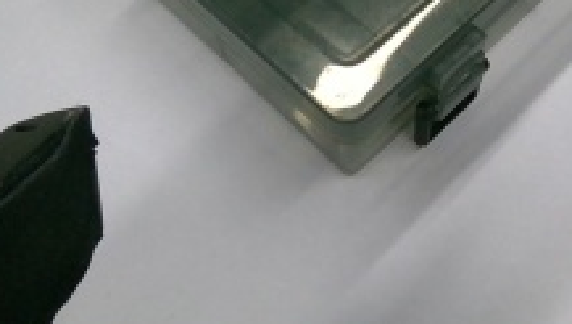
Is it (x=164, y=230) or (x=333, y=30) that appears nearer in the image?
(x=333, y=30)

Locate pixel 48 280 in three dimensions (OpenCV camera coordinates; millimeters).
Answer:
(-33, 17, 83)

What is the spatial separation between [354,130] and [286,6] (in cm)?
4.5

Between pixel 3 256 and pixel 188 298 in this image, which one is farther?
pixel 188 298

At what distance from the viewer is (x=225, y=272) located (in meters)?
0.184

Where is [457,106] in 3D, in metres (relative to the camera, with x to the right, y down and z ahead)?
(0.057, -0.018, 0.187)

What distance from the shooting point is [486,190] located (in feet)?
0.602

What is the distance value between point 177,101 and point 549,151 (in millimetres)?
131

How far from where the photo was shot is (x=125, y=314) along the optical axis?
18.3cm

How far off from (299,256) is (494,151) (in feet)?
0.241

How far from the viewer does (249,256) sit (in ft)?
0.607

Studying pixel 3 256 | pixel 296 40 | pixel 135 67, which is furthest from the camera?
pixel 135 67

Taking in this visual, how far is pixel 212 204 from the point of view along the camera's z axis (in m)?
0.194

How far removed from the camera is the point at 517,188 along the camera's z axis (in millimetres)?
182

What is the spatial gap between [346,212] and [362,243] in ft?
0.038

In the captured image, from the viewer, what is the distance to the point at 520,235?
177 mm

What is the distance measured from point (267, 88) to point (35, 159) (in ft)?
0.388

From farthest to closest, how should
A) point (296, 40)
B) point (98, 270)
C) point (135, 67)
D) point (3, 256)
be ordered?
point (135, 67), point (98, 270), point (296, 40), point (3, 256)

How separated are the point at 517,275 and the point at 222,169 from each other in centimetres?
10.1

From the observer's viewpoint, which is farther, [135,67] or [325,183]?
[135,67]

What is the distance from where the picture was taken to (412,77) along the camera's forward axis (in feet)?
0.514

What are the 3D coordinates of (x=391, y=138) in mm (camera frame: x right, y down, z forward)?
(35, -8, 188)

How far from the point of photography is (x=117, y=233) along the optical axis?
0.194 m
